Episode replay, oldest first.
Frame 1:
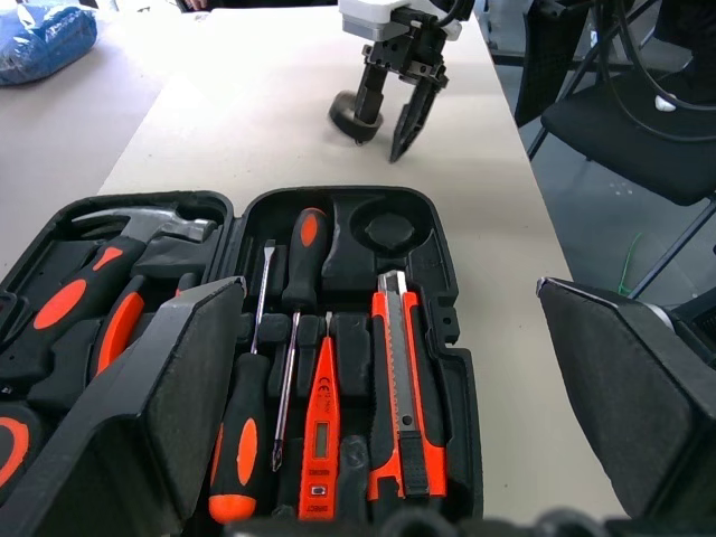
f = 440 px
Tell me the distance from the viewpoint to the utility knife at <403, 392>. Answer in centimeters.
23.4 cm
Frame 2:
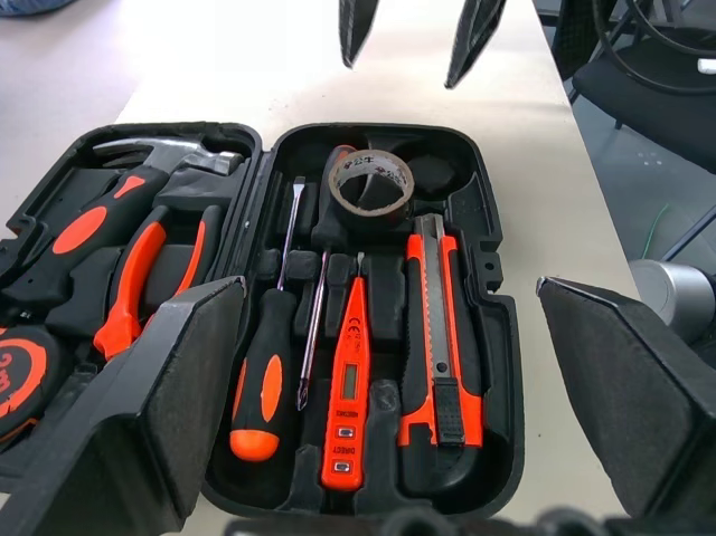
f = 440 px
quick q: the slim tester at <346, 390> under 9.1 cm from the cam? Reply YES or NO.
NO
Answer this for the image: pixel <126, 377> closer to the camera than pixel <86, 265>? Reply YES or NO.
YES
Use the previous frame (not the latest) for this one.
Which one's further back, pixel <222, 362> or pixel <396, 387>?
pixel <396, 387>
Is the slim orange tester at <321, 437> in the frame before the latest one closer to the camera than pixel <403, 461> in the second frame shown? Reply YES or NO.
NO
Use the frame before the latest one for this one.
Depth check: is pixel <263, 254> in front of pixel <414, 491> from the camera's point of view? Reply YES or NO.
NO
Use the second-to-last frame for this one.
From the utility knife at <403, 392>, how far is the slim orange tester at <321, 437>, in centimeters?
4.8 cm
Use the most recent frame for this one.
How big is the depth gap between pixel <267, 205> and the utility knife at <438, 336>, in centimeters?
5.5 cm
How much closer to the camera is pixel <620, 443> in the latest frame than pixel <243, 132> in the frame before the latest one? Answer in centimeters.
38.0 cm
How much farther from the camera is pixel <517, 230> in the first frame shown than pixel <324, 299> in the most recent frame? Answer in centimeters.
10.3 cm
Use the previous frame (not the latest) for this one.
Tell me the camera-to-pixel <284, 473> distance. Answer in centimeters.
21.8 cm
